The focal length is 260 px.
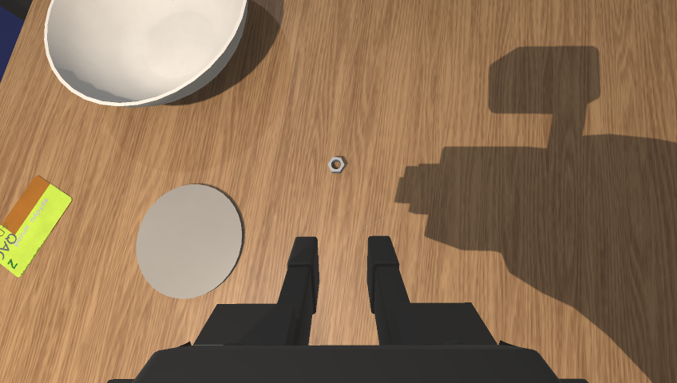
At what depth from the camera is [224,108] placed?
258 mm

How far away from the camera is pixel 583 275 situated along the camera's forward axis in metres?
0.197

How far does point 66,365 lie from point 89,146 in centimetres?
20.1

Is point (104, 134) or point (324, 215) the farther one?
point (104, 134)

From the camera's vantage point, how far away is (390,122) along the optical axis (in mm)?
236

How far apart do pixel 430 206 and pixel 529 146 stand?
0.097 m

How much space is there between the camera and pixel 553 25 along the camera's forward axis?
0.236 metres

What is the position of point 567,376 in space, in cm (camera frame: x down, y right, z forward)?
(13.2, 16.3, 18.7)

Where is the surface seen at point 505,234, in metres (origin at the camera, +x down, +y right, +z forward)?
(0.034, 0.133, 0.209)

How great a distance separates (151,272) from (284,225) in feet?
0.409

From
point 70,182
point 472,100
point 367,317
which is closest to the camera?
point 367,317

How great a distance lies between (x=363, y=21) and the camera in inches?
10.18

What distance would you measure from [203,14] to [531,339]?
1.376 feet

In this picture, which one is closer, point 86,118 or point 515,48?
point 515,48

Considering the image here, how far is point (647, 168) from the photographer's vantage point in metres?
0.206

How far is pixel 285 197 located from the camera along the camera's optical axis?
234 millimetres

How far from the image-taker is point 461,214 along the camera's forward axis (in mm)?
215
